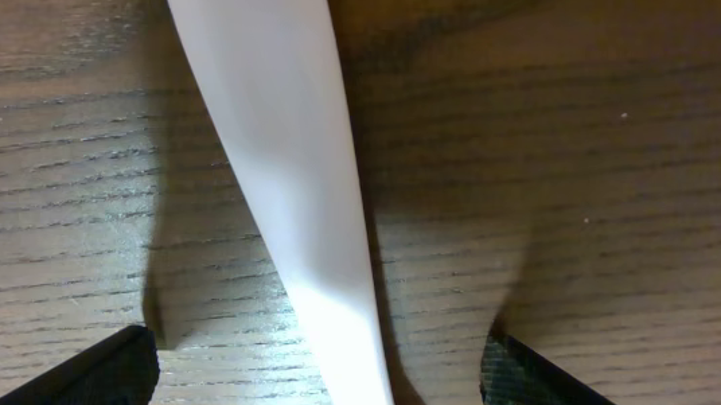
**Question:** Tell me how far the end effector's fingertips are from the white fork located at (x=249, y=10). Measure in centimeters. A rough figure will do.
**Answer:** Around 7 centimeters, I'd say.

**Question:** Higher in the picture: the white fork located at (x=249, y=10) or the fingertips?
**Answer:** The white fork located at (x=249, y=10) is higher in the picture.

